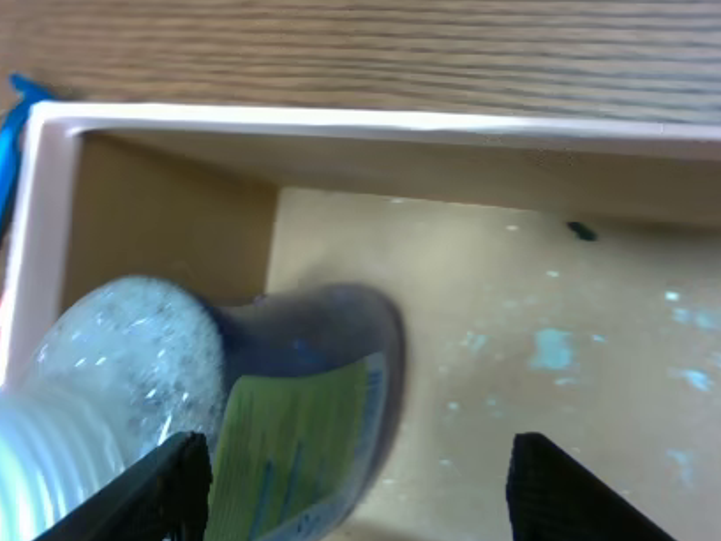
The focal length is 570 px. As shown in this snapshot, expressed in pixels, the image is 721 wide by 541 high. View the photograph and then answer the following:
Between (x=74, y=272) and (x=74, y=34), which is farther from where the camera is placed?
(x=74, y=34)

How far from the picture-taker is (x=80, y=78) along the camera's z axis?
249mm

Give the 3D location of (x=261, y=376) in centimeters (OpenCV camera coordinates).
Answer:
(-1.9, 2.1, 11.3)

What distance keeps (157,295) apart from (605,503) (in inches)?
3.08

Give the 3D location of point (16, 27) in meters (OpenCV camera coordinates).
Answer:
(-0.164, -0.116, 0.264)

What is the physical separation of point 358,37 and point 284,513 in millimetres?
155

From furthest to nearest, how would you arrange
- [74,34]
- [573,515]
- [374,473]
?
[74,34], [374,473], [573,515]

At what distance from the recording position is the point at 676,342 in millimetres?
161

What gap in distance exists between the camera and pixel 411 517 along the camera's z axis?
18.9cm

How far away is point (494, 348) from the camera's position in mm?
179

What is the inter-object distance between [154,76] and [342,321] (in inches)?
5.69

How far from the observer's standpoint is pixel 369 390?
0.553ft

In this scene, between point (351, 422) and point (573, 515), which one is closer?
point (573, 515)

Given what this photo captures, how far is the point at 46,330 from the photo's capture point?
118 mm

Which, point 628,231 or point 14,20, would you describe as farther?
point 14,20

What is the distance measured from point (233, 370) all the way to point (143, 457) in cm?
2.4

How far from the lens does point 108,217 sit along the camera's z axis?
12.8cm

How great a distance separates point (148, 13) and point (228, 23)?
4.2 cm

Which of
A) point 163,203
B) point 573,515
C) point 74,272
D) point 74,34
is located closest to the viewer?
point 573,515

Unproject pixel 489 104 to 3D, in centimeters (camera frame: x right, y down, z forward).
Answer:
(4.1, -5.3, 18.4)

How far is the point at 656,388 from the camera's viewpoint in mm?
162

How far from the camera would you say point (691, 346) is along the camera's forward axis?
159mm

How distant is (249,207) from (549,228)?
94 millimetres
